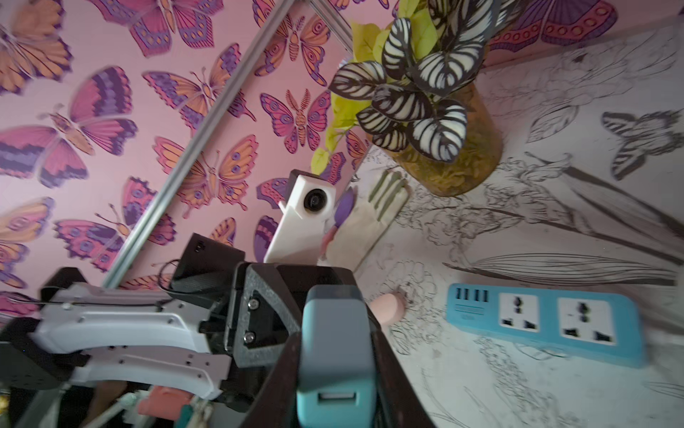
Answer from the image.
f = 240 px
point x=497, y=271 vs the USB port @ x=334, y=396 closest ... the USB port @ x=334, y=396
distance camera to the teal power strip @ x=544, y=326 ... 230 millimetres
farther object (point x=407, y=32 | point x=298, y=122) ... point x=298, y=122
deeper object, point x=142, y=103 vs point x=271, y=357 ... point x=142, y=103
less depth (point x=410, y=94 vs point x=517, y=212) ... point x=410, y=94
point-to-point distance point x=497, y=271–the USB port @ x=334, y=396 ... 317 millimetres
